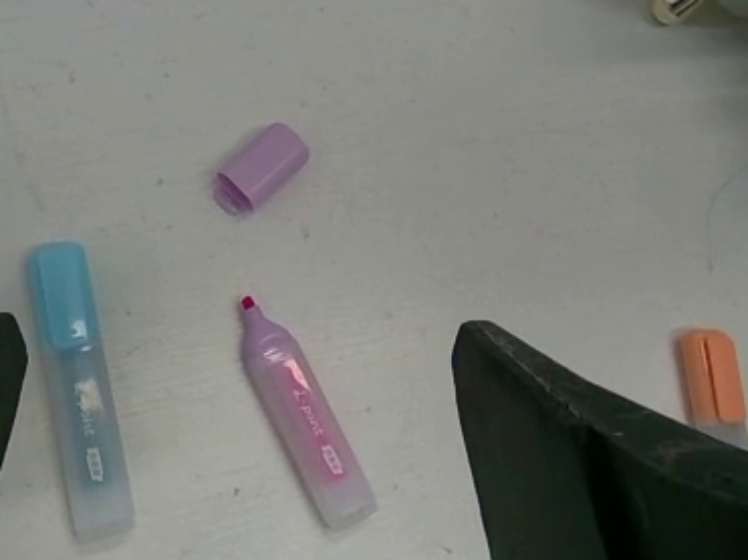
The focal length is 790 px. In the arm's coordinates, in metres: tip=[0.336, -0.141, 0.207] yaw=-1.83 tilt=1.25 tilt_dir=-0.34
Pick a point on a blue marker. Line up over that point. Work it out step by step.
Blue marker: at (91, 456)
Where the gripper would land: (141, 443)
Gap right in the picture ≈ -0.020 m
Gap up in the picture ≈ -0.005 m
Picture right, in the arm's axes = (cos(yaw), sin(yaw)) = (cos(-1.83), sin(-1.83)) = (-0.256, -0.967)
Picture up, in the arm's axes = (-sin(yaw), cos(yaw)) = (0.967, -0.256)
Move = gap right * picture right + gap up * picture up = -0.020 * (-0.256, -0.967) + (-0.005) * (0.967, -0.256) = (0.000, 0.021) m
New position = tip + move = (0.336, -0.141) + (0.000, 0.021) = (0.336, -0.120) m
Distance to move = sqrt(0.000^2 + 0.021^2) = 0.021 m
Lined up before moving (within 0.02 m)? 0.021 >= 0.02, so no
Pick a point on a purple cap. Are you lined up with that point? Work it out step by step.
Purple cap: at (275, 154)
Where the gripper would land: (141, 443)
Gap right in the picture ≈ 0.049 m
Gap up in the picture ≈ 0.126 m
Picture right, in the arm's axes = (cos(yaw), sin(yaw)) = (cos(-1.83), sin(-1.83)) = (-0.256, -0.967)
Picture up, in the arm's axes = (-sin(yaw), cos(yaw)) = (0.967, -0.256)
Move = gap right * picture right + gap up * picture up = 0.049 * (-0.256, -0.967) + 0.126 * (0.967, -0.256) = (0.109, -0.080) m
New position = tip + move = (0.336, -0.141) + (0.109, -0.080) = (0.445, -0.221) m
Distance to move = sqrt(0.109^2 + (-0.080)^2) = 0.135 m
Lined up (within 0.02 m)? 0.135 >= 0.02, so no
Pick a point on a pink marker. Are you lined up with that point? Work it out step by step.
Pink marker: at (299, 409)
Where the gripper would land: (141, 443)
Gap right in the picture ≈ 0.062 m
Gap up in the picture ≈ 0.015 m
Picture right, in the arm's axes = (cos(yaw), sin(yaw)) = (cos(-1.83), sin(-1.83)) = (-0.256, -0.967)
Picture up, in the arm's axes = (-sin(yaw), cos(yaw)) = (0.967, -0.256)
Move = gap right * picture right + gap up * picture up = 0.062 * (-0.256, -0.967) + 0.015 * (0.967, -0.256) = (-0.001, -0.064) m
New position = tip + move = (0.336, -0.141) + (-0.001, -0.064) = (0.335, -0.205) m
Distance to move = sqrt((-0.001)^2 + (-0.064)^2) = 0.064 m
Lined up (within 0.02 m)? 0.064 >= 0.02, so no
